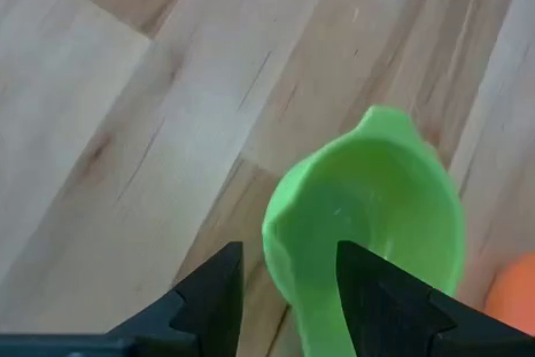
(1) Is the separation between the green measuring cup at pixel (373,233) and the tool tip below 90 millimetres?
Solution: Yes
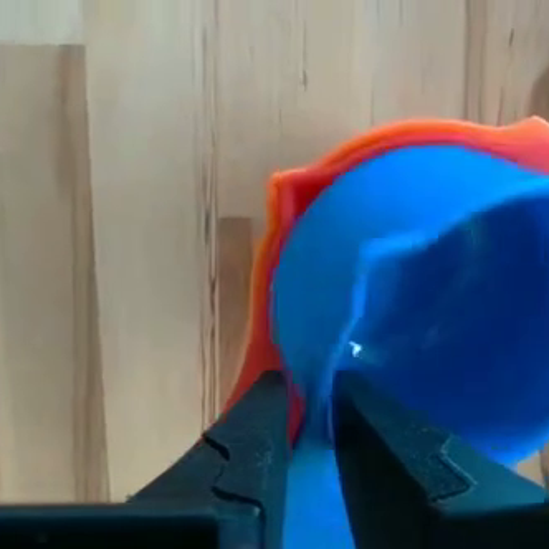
(2) Is the separation between the blue measuring cup at pixel (468,315) and the tool tip below 30 millimetres?
Solution: No
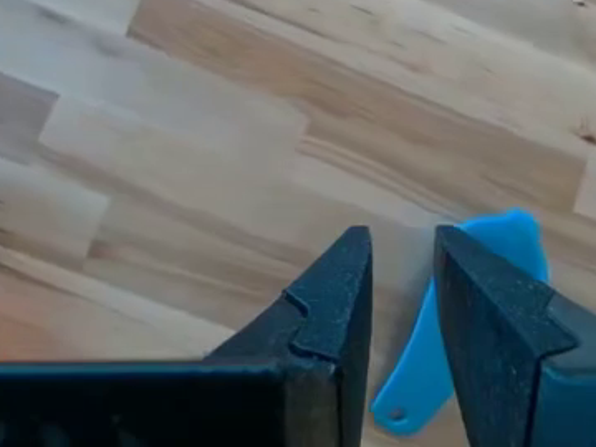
(3) Is the separation between the teal cup at pixel (421,373) and the tool tip below 400 millimetres?
Solution: Yes
